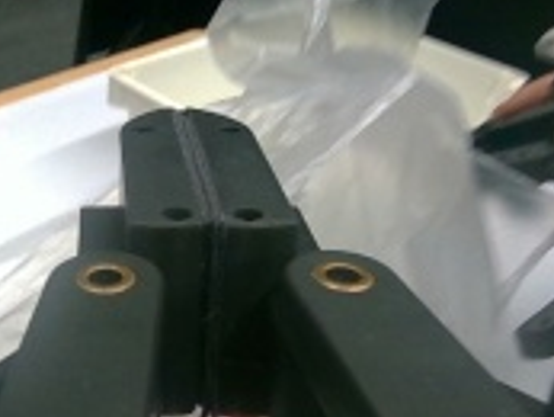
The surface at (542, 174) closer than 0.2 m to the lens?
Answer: No
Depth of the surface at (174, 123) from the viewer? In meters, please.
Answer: 0.121 m
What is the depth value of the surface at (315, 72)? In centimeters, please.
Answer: 14.2 cm
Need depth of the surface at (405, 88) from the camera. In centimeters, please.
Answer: 15.3 cm
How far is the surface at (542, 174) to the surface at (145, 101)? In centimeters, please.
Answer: 24.4 cm
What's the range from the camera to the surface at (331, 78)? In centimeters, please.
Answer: 14.4 cm
